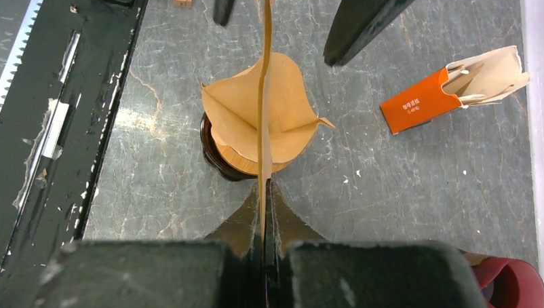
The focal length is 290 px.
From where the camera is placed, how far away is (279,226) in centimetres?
8.8

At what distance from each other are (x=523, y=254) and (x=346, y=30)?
0.608 m

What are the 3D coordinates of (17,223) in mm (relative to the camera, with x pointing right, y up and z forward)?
(-287, -78, 325)

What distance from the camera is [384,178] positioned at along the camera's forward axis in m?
0.458

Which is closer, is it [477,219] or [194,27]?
[194,27]

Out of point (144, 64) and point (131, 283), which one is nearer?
point (131, 283)

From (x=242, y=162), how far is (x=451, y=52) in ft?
1.569

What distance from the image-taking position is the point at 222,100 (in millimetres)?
250

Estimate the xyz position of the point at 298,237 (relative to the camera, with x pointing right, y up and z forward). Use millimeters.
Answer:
(7, -23, 79)

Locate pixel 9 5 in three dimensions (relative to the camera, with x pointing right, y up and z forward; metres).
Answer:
(-0.332, 0.188, 0.366)

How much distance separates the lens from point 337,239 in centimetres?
41.9

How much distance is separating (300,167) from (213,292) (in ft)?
1.299

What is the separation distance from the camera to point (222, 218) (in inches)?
15.14

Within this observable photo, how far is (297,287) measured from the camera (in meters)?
0.035

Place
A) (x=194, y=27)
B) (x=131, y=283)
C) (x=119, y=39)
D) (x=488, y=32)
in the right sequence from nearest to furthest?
1. (x=131, y=283)
2. (x=119, y=39)
3. (x=194, y=27)
4. (x=488, y=32)

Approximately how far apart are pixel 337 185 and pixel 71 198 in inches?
13.70

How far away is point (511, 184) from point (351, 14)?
596 mm

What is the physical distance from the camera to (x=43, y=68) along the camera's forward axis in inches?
14.21

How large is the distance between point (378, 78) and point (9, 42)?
0.522 m

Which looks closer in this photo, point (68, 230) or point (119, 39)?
point (68, 230)

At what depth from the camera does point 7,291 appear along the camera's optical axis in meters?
0.312

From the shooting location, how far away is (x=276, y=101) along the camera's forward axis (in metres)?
0.271

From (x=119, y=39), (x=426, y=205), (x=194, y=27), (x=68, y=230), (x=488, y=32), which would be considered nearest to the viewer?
(x=68, y=230)
